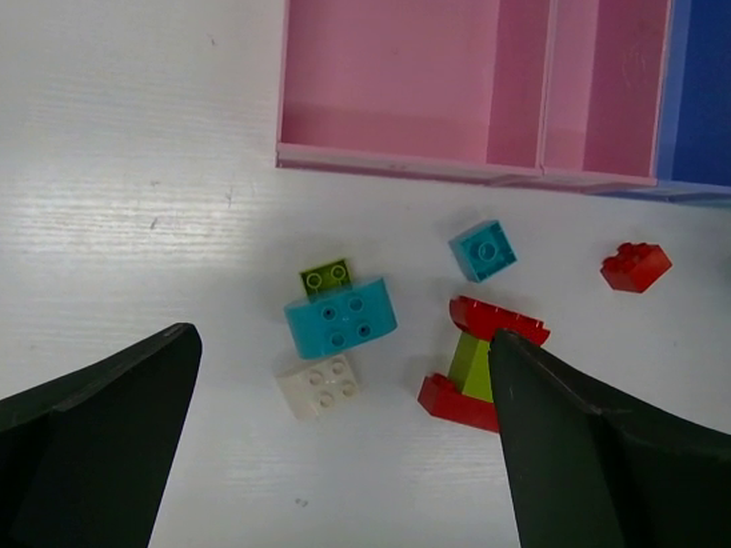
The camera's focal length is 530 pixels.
far object the large teal brick at column 342, row 318 vs the lone small red brick at column 635, row 266 ... The lone small red brick
far object the small yellow-green brick at column 324, row 278 vs pixel column 404, row 159 ... The small yellow-green brick at column 324, row 278
far object pixel column 676, row 355 vs pixel column 547, row 331 ... Pixel column 676, row 355
far object the whitish brick at column 319, row 387 vs pixel column 600, row 415 ... The whitish brick at column 319, row 387
measured depth of the small teal square brick at column 484, row 251 ... 0.362 m
Distance (pixel column 676, row 355, the whitish brick at column 319, row 387) ... 0.282 m
pixel column 379, row 452 depth (from camera) ... 0.367 m
range to pixel column 267, row 475 ... 0.354 m
